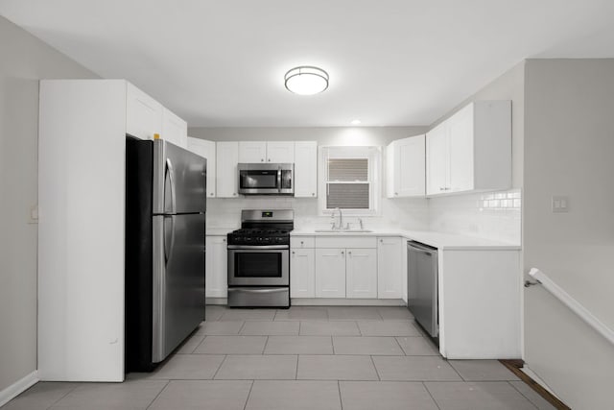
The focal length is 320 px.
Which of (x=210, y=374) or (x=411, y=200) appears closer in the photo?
(x=210, y=374)

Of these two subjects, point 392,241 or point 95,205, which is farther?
point 392,241

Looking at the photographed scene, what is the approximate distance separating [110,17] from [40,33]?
61 cm

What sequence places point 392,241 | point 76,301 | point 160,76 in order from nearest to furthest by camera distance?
point 76,301 → point 160,76 → point 392,241

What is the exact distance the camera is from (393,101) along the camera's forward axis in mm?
3508

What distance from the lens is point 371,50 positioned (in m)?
2.41

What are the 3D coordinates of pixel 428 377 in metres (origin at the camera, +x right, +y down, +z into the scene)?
(0.89, 1.26, 2.34)

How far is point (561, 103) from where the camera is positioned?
8.33 ft

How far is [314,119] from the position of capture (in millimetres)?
4203

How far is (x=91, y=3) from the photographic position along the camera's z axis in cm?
189

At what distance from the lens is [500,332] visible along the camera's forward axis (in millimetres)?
2588

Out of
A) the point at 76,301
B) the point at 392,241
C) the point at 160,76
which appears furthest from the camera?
the point at 392,241

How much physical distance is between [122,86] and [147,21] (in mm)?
478

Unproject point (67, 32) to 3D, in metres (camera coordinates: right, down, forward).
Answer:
(-1.64, -1.19, 2.20)

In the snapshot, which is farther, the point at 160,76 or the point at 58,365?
the point at 160,76

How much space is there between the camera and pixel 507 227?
9.09 ft

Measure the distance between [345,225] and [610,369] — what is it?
2.94 m

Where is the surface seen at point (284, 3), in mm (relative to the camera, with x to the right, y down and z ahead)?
(-132, -1182, 1875)

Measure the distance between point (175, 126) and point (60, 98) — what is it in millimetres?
980

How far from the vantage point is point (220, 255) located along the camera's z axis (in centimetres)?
401

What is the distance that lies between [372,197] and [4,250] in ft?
12.8

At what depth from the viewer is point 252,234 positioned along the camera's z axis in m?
3.97

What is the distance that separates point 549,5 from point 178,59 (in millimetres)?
2554
